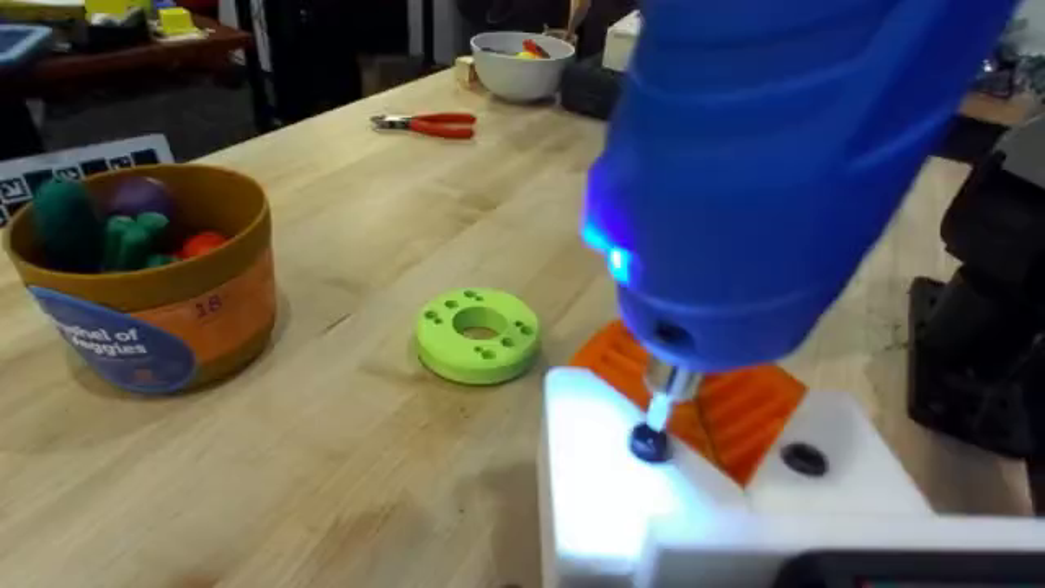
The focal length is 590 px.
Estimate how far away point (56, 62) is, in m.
1.193
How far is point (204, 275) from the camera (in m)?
0.332
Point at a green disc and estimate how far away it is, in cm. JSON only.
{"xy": [475, 334], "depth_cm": 43.6}
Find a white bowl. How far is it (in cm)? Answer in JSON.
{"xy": [523, 61], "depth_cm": 80.3}
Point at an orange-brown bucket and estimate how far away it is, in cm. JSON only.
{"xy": [155, 294], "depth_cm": 32.1}
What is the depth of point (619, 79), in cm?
80.7
